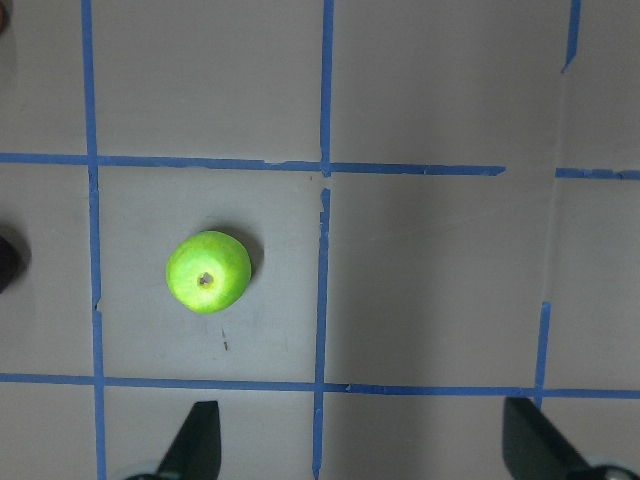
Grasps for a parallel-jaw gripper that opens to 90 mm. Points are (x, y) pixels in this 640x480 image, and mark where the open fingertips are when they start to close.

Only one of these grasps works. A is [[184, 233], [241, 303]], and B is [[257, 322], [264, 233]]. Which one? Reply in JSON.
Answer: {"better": "A", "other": "misses"}

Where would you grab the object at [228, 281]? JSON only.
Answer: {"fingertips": [[181, 234], [241, 305]]}

